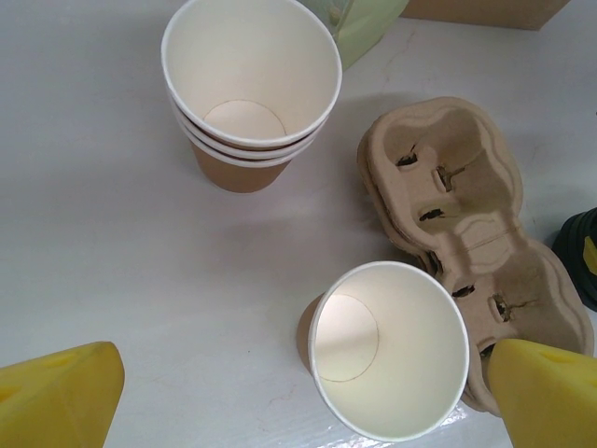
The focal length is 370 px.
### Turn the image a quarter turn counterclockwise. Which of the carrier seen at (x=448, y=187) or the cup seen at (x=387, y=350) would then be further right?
The cup.

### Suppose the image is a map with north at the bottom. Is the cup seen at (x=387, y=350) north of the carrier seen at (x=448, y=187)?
Yes.

